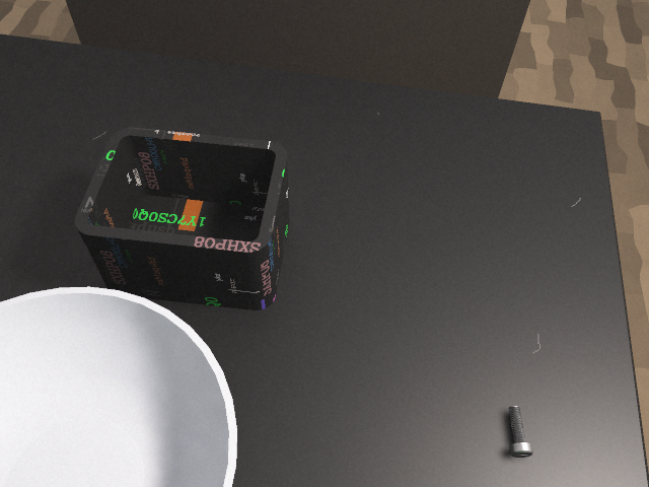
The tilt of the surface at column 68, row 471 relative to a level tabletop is 0°.
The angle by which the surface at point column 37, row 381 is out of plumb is 47°.
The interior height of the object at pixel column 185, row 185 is 4.6 centimetres.
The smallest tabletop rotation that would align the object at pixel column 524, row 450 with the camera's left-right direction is 89°.
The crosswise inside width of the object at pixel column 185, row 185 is 5.5 centimetres.
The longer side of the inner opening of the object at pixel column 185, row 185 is 7.6 centimetres.
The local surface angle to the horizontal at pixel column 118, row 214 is 90°.
